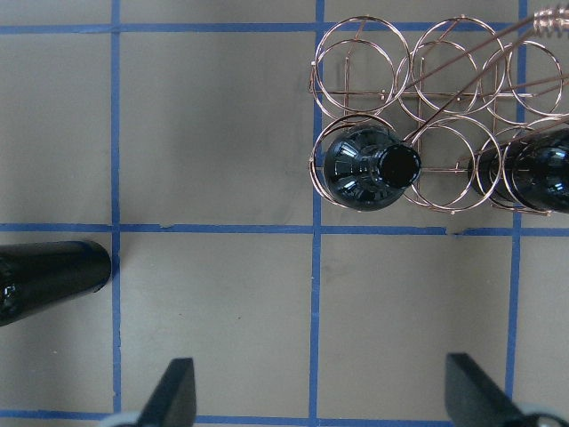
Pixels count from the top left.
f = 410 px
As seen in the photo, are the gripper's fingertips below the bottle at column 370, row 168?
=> yes
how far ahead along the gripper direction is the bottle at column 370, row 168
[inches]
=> 3.9 in
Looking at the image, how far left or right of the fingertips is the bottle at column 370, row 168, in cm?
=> right by 3.9 cm
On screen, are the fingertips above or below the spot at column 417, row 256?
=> below
